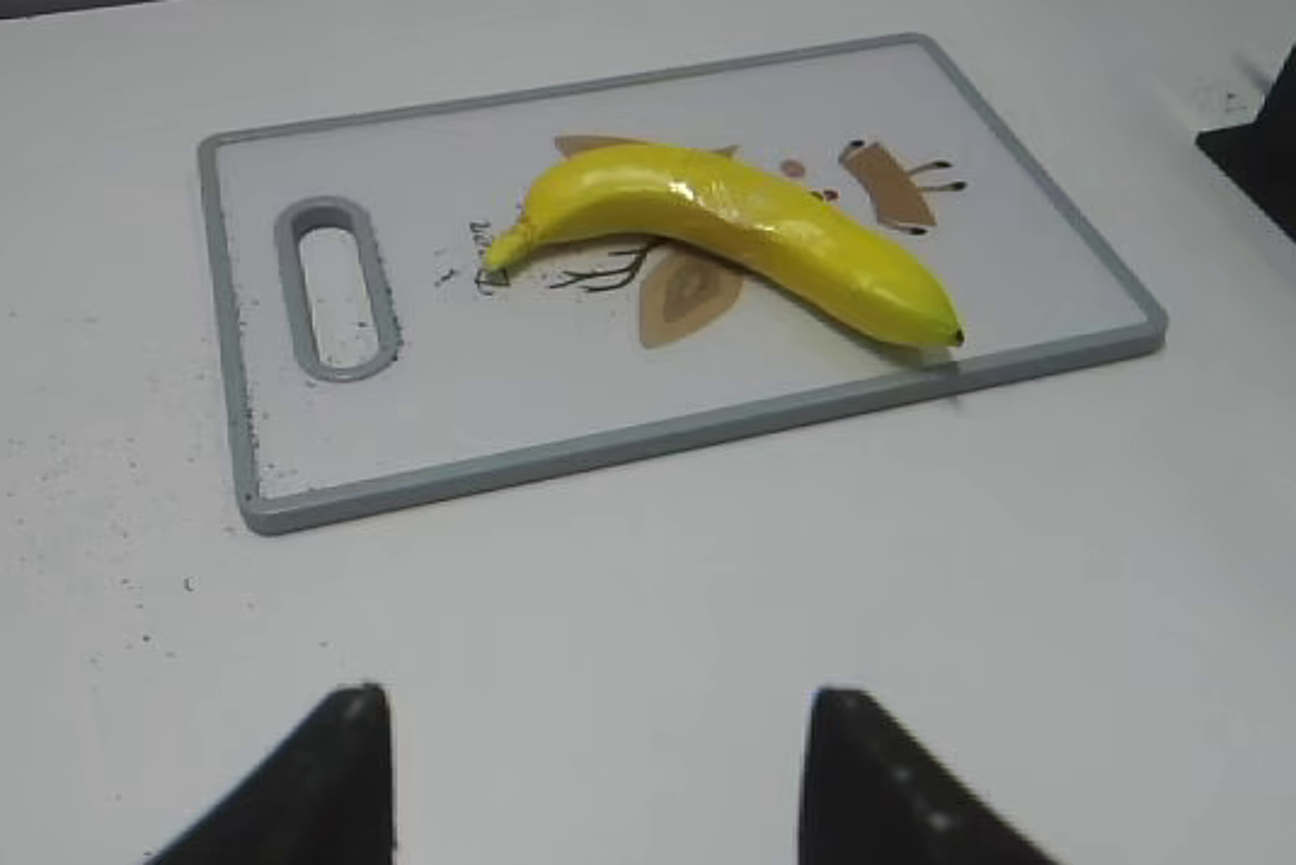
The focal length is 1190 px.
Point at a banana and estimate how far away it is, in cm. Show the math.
Position in the image: (718, 204)
Edge pixels: (526, 197), (927, 270)
Apparent size = √((927 - 526)² + (270 - 197)²) = 408 px
Actual size ≈ 15.5 cm
Distance from the camera = focal length × actual size / apparent size = 1190 × 15.5 / 408 = 45.2 cm
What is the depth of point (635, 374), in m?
0.435
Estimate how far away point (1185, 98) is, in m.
0.549
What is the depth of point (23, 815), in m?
0.336
